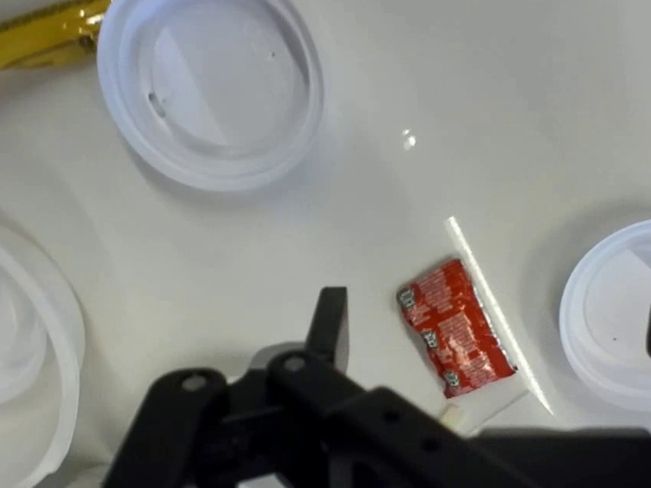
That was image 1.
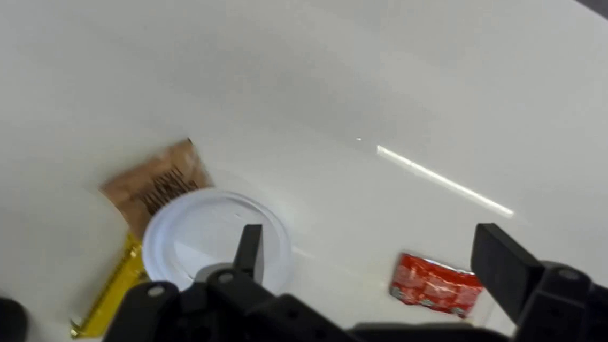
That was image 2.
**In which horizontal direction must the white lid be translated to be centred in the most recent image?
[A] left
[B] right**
B

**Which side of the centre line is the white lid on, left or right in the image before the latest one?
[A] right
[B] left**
B

